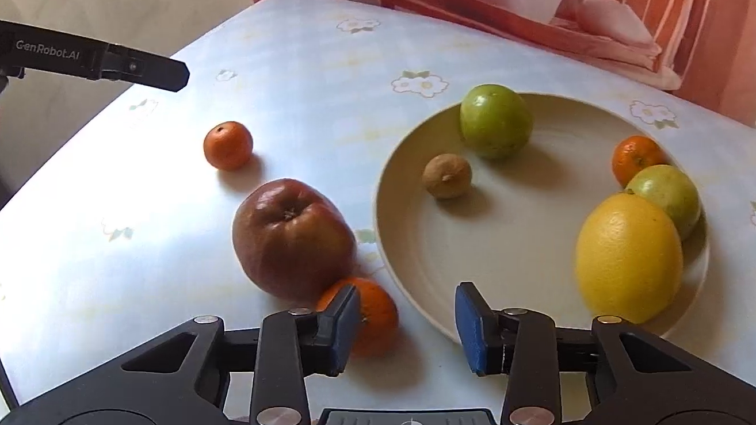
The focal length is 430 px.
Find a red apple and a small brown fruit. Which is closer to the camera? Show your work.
Red apple: at (293, 240), depth ≈ 19.1 cm
Small brown fruit: at (447, 175), depth ≈ 24.7 cm
Depths: 19.1 < 24.7
Closer to the camera: red apple
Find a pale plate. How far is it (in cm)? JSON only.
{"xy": [507, 237], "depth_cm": 24.1}
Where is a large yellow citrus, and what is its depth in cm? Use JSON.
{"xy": [629, 247], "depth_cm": 17.3}
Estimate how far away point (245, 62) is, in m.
0.404
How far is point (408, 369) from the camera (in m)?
0.199
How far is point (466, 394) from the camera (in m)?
0.189
